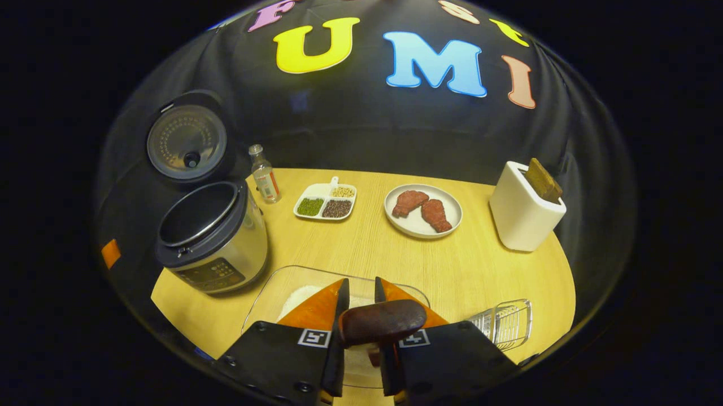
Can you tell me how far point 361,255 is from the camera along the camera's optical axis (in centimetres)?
35.7

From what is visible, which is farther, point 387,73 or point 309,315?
point 387,73

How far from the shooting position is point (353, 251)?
1.200 ft

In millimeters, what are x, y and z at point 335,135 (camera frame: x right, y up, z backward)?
(-95, 296, -602)

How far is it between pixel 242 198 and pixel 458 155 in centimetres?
70.3

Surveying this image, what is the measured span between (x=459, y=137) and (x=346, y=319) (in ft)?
2.303

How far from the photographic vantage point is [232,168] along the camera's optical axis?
1.377 feet

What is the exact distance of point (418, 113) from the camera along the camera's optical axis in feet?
1.704

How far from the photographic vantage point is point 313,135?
604 millimetres

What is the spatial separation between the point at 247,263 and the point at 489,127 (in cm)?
86.3

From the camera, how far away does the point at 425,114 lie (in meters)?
0.516

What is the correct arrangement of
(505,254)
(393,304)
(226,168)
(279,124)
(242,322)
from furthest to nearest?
1. (279,124)
2. (226,168)
3. (505,254)
4. (242,322)
5. (393,304)

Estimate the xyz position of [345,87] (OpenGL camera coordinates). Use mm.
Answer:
(-52, 459, -477)

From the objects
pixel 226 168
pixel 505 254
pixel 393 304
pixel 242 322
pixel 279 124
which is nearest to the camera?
pixel 393 304

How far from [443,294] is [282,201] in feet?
1.669

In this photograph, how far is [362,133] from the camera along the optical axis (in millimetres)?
593

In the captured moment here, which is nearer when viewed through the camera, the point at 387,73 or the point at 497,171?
the point at 387,73

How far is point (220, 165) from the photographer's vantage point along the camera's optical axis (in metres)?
0.380

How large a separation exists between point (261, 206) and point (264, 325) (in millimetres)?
523

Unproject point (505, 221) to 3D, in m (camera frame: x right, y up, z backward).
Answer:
(0.351, -0.040, -0.336)

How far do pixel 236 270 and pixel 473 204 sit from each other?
0.604 metres

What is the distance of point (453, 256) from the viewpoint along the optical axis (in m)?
0.333
